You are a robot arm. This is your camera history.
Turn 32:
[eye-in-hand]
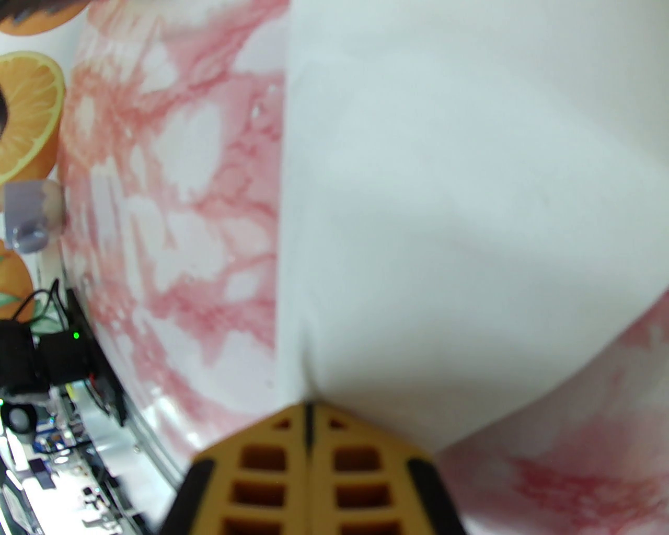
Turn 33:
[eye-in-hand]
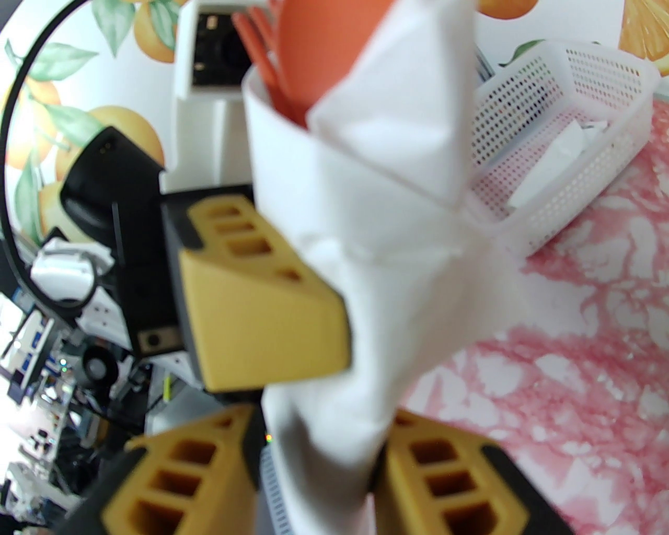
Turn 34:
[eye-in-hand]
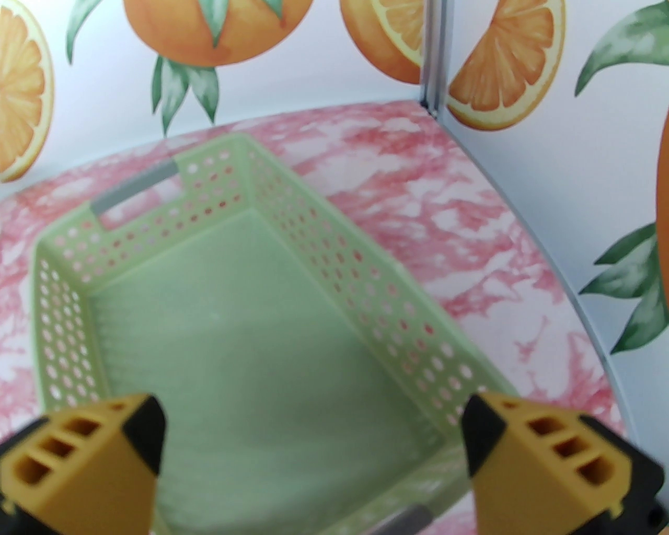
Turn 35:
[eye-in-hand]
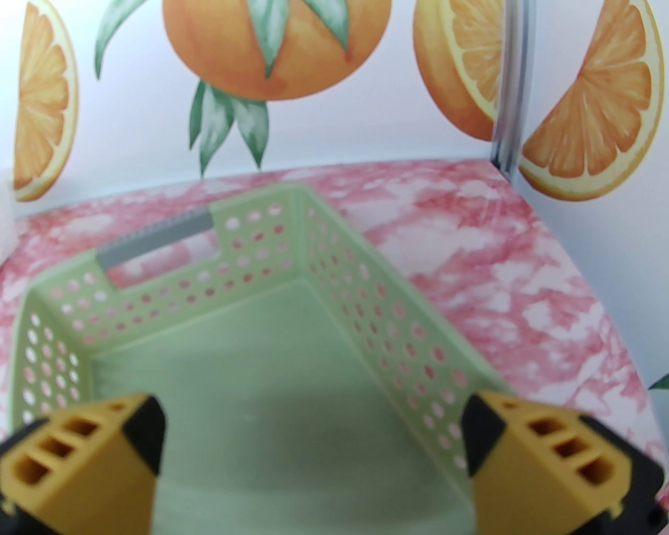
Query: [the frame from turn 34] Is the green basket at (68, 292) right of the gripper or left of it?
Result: left
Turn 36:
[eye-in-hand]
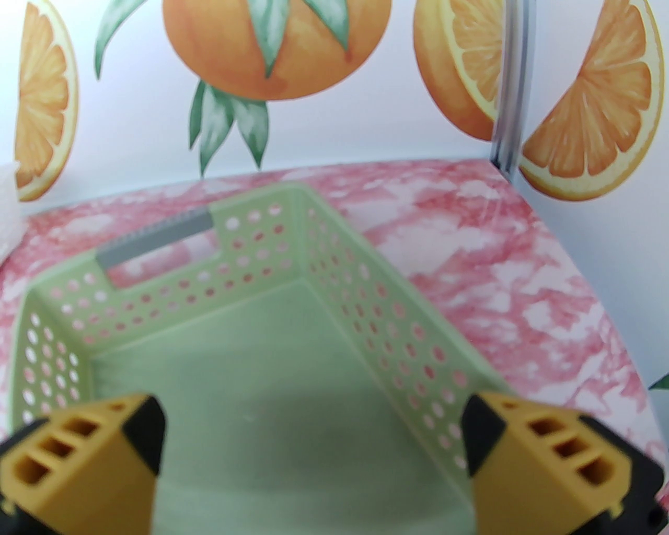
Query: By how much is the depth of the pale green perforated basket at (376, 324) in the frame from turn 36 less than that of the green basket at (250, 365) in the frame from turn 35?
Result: 0.033 meters
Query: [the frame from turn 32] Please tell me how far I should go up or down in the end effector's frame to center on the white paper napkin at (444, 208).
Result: up by 0.061 meters
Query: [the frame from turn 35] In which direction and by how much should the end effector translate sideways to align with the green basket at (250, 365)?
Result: left by 0.043 meters
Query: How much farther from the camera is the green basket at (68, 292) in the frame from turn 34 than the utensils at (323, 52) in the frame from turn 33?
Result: 0.185 meters
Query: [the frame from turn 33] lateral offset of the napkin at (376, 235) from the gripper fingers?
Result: right by 0.007 meters
